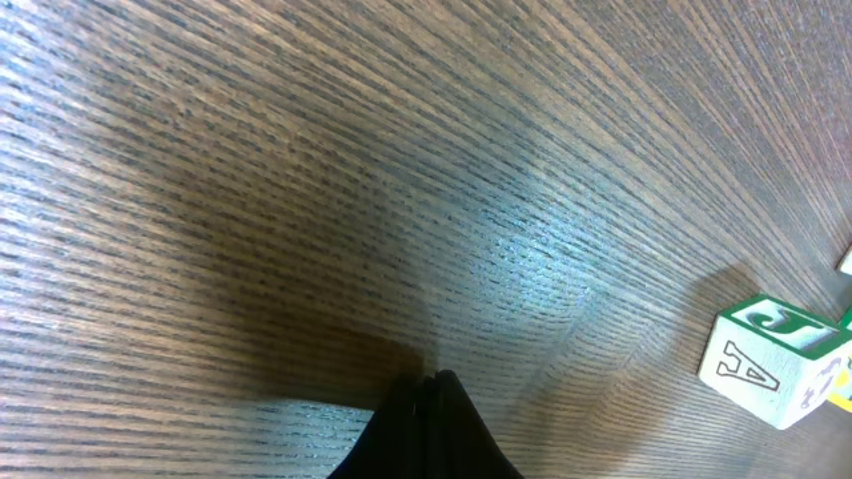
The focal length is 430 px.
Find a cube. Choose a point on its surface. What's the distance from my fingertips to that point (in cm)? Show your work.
Where the fingertips would meet: at (423, 393), depth ~ 9.5 cm
Cube: at (776, 351), depth ~ 14.0 cm
Forward = object depth - fingertip depth = 14.0 - 9.5 = 4.5 cm
Right of the fingertips ~ 11.5 cm
Down from the fingertips ~ 0.3 cm
Total distance = sqrt(forward**2 + right**2 + down**2) = sqrt(4.5**2 + 11.5**2 + 0.3**2) = 12.4 cm
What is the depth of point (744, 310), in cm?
15.7
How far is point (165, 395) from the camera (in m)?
0.072
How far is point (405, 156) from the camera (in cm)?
7.6
